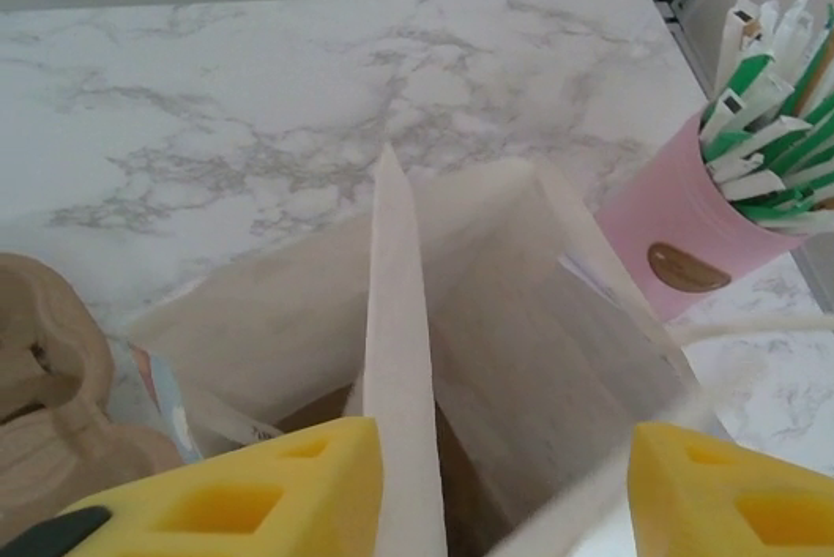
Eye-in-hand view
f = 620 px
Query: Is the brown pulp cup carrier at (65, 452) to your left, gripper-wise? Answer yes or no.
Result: yes
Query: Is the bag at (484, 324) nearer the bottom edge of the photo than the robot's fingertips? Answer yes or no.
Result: no
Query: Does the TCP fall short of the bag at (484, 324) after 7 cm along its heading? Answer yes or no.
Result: yes
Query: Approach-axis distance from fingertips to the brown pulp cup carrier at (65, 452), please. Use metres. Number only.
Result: 0.132
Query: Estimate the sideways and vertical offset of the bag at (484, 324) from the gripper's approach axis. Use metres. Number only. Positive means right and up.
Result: [-0.010, -0.060]
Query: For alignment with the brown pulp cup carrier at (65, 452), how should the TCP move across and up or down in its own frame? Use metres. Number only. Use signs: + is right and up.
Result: [-0.208, -0.147]
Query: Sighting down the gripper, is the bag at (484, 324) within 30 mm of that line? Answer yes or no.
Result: no
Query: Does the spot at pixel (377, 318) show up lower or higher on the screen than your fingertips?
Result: higher
